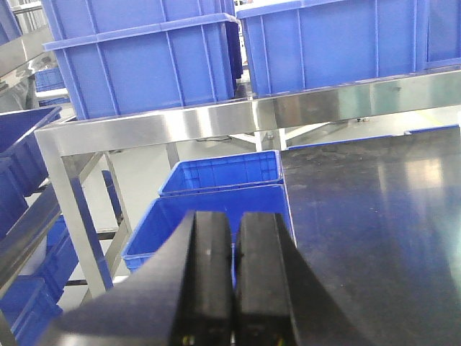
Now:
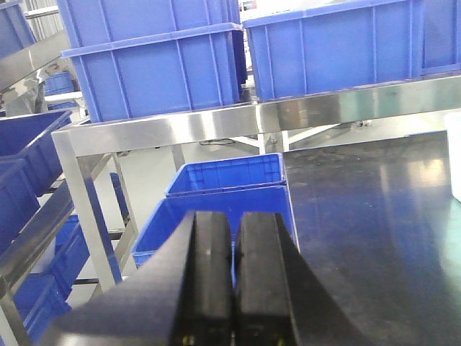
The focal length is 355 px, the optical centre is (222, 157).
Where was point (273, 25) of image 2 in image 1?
[269, 16]
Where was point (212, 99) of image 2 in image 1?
[204, 95]
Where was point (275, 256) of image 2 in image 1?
on the gripper
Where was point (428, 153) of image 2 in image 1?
[434, 152]
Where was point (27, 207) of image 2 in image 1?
[14, 207]
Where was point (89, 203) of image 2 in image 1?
[76, 205]
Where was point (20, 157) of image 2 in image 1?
[7, 156]
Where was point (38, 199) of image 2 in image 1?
[26, 199]
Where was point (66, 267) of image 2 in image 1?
[57, 269]
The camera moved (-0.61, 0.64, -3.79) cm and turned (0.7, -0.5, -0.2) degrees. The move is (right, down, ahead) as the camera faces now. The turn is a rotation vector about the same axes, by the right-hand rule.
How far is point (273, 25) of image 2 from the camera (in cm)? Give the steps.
Same point in image 1: (269, 16)
Lens distortion: small
With the camera's turn undone = (269, 16) rotated by (-0.7, 0.5, 0.2) degrees = (272, 21)
Shift in y = 21 − 25 = -4 px, too small to triangulate
Estimated depth ≈ 67.6 cm
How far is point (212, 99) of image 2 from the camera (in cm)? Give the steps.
Same point in image 1: (204, 95)
Lens distortion: small
With the camera's turn undone = (204, 95) rotated by (-0.7, 0.5, 0.2) degrees = (207, 99)
Shift in x = 207 − 212 = -5 px, too small to triangulate
Estimated depth ≈ 72.3 cm
